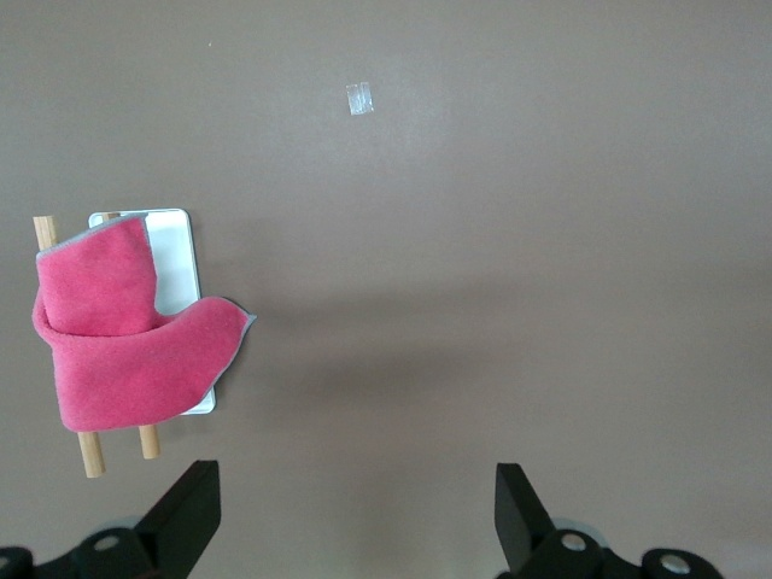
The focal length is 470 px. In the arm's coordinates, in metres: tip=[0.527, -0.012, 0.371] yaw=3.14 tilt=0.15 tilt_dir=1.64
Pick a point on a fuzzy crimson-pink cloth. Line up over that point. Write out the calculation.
Fuzzy crimson-pink cloth: at (133, 367)
Where the gripper would land: (376, 271)
Offset right in the picture ~ -0.225 m
Offset up in the picture ~ -0.061 m
Picture right, in the arm's axes = (cos(yaw), sin(yaw)) = (cos(3.14), sin(3.14)) = (-1.000, 0.002)
Picture up, in the arm's axes = (-sin(yaw), cos(yaw)) = (-0.002, -1.000)
Move = offset right * picture right + offset up * picture up = -0.225 * (-1.000, 0.002) + (-0.061) * (-0.002, -1.000) = (0.225, 0.061) m
Target = tip + move = (0.527, -0.012) + (0.225, 0.061) = (0.752, 0.049) m
Length of the move = sqrt(0.225**2 + 0.061**2) = 0.233 m
Lined up to begin with (within 0.02 m)? 0.233 >= 0.02, so no
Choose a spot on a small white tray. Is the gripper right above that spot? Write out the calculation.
Small white tray: at (177, 290)
Where the gripper would land: (376, 271)
Offset right in the picture ~ -0.228 m
Offset up in the picture ~ -0.015 m
Picture right, in the arm's axes = (cos(yaw), sin(yaw)) = (cos(3.14), sin(3.14)) = (-1.000, 0.002)
Picture up, in the arm's axes = (-sin(yaw), cos(yaw)) = (-0.002, -1.000)
Move = offset right * picture right + offset up * picture up = -0.228 * (-1.000, 0.002) + (-0.015) * (-0.002, -1.000) = (0.228, 0.015) m
Target = tip + move = (0.527, -0.012) + (0.228, 0.015) = (0.755, 0.003) m
Length of the move = sqrt(0.228**2 + 0.015**2) = 0.228 m
Lined up (within 0.02 m)? 0.228 >= 0.02, so no
